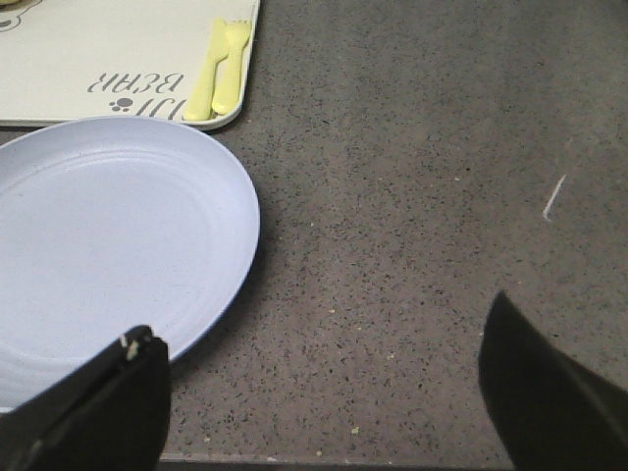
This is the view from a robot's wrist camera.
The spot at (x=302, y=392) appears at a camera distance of 274 millimeters.
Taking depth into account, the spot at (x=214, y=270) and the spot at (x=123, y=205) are 99 millimeters apart.
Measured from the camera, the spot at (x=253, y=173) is 383 millimeters away.
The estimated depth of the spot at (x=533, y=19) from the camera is 525 millimeters.
